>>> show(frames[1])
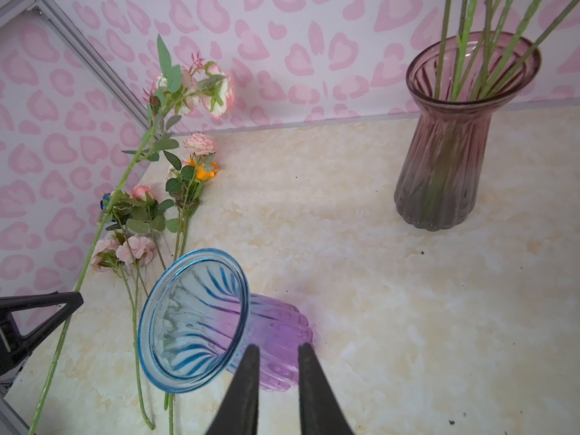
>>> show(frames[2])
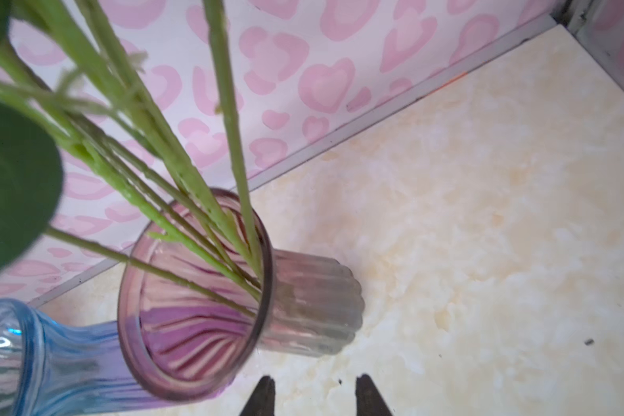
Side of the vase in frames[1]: right.
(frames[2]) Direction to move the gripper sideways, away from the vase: right.
